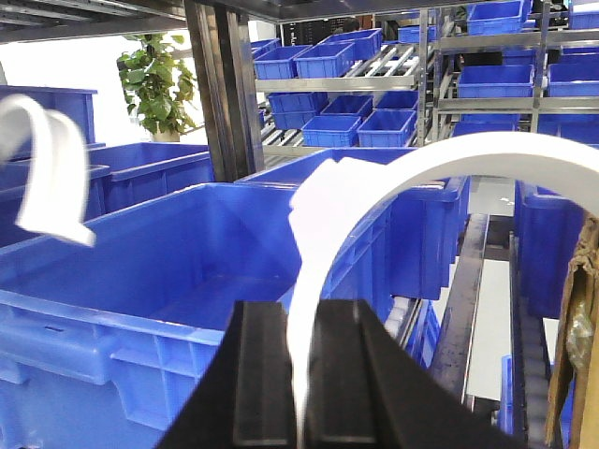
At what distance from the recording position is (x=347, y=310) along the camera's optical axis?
0.110 metres

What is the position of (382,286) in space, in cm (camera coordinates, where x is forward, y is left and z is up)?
(59.1, -10.7, -9.8)

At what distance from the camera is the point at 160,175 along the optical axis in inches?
37.46

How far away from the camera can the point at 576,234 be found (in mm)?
567

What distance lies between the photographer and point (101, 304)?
0.560m

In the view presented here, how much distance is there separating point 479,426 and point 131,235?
0.576m

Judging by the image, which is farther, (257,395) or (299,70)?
(299,70)

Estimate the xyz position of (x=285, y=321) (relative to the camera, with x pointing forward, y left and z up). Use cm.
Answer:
(10.6, 0.3, -2.5)

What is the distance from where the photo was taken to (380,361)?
0.088 meters

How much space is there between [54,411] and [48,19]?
1.097 metres

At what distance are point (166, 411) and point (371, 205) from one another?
0.261 m

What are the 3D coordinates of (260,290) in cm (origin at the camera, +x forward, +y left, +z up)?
(70.4, 5.7, -12.3)

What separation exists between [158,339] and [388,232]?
0.383 m

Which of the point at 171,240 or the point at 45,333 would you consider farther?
the point at 171,240

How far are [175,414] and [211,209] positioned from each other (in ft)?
1.501

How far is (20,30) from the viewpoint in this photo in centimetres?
127.0

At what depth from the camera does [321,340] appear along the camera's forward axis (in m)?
0.099

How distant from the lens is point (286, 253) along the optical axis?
71.5 centimetres

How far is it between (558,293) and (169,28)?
949 millimetres

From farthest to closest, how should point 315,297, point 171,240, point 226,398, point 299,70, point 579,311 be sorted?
point 299,70, point 171,240, point 579,311, point 315,297, point 226,398

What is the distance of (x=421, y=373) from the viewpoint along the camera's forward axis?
0.086 metres

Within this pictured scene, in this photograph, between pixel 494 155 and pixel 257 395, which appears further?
pixel 494 155

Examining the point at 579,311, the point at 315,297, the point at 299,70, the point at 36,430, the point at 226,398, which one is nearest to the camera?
the point at 226,398
